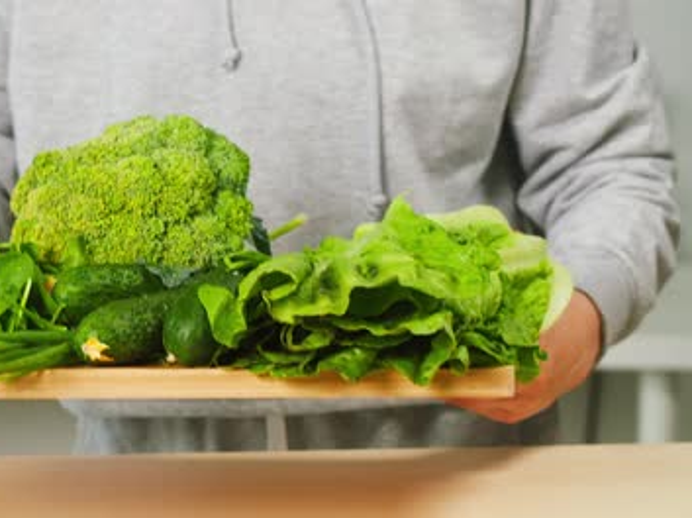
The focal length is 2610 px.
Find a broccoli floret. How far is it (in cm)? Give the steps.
Position in the image: (138, 197)
Opposite edges: (10, 205), (246, 189)
Span in the image = √((246 − 10)² + (205 − 189)²) = 237 px
Real span ≈ 14.8 cm
Depth = focal length × real span / span in the image = 2610 × 14.8 / 237 = 163.0 cm
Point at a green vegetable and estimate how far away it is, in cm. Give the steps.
Position in the image: (396, 299)
Opposite edges: (212, 322), (569, 283)
Span in the image = √((569 − 212)² + (322 − 283)²) = 359 px
Real span ≈ 20.7 cm
Depth = focal length × real span / span in the image = 2610 × 20.7 / 359 = 150.5 cm
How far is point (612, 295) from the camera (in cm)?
187.5
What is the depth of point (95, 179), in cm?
164.2
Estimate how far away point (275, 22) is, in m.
1.964
